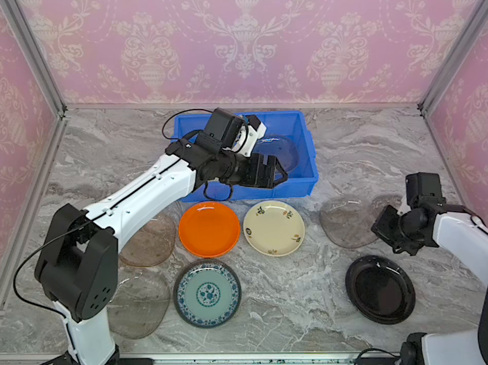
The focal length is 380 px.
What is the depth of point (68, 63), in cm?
115.3
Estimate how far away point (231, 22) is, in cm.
104.1
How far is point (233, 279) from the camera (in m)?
0.873
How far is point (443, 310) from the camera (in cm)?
83.8
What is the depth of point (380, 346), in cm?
79.5
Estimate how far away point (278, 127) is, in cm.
113.4
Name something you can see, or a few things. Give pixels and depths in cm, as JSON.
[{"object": "blue patterned ceramic plate", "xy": [207, 294], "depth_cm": 85.8}]
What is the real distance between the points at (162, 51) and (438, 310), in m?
0.948
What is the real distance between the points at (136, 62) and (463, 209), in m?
0.899
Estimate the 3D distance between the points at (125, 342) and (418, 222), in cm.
62.8
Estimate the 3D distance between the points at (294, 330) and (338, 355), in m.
0.097
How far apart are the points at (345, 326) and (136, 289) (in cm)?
46.7
